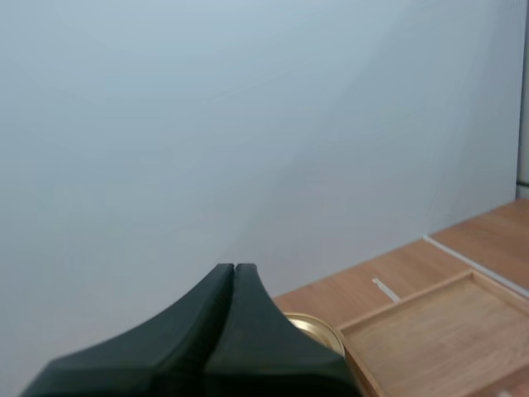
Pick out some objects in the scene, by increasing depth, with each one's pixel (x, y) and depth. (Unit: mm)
1. round gold metal plate: [321, 332], 415 mm
2. wooden tray: [467, 334], 434 mm

